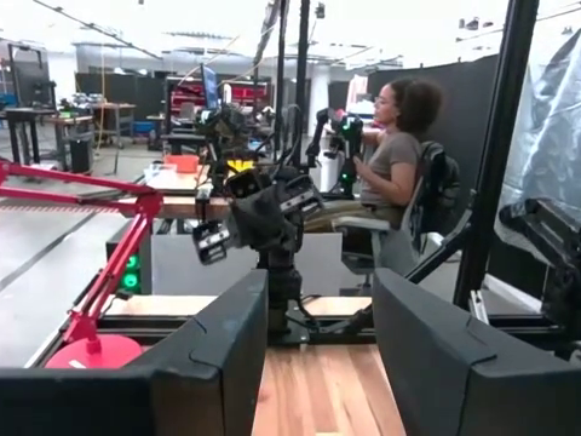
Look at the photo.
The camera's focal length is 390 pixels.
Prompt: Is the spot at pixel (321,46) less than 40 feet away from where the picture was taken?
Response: yes

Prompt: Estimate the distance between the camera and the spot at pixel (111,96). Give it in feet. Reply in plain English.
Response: The camera sees the spot at pixel (111,96) at a depth of 17.0 feet.

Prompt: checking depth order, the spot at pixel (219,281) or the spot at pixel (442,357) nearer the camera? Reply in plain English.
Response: Of the two, the spot at pixel (219,281) and the spot at pixel (442,357), the one nearest the camera is the spot at pixel (442,357).

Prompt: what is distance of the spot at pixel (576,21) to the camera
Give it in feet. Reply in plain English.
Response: The distance from the camera to the spot at pixel (576,21) is 7.1 feet.

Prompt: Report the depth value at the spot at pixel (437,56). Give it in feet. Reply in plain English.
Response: The spot at pixel (437,56) has a depth from the camera of 14.9 feet.

